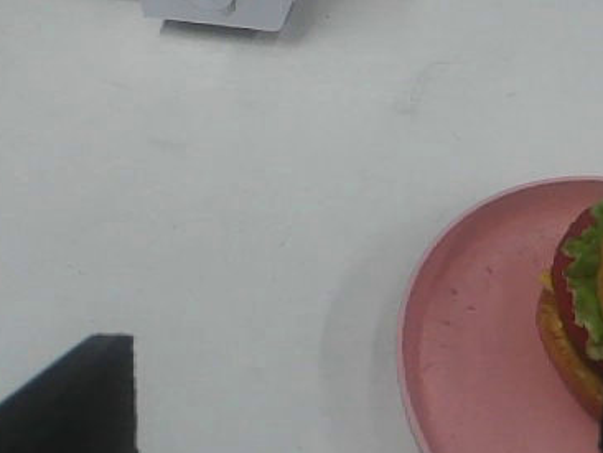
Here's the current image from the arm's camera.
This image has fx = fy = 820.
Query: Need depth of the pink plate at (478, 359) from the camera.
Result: 15.0 in.
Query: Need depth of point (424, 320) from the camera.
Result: 15.3 in.
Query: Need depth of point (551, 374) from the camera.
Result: 14.7 in.
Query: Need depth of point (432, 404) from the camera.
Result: 14.5 in.
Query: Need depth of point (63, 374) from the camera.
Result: 4.1 in.
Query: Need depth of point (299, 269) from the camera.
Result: 16.9 in.
